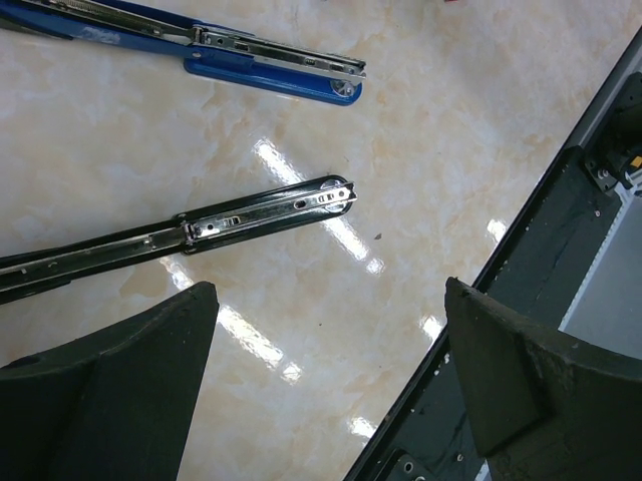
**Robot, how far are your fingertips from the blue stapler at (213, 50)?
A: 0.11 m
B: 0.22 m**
B: 0.22 m

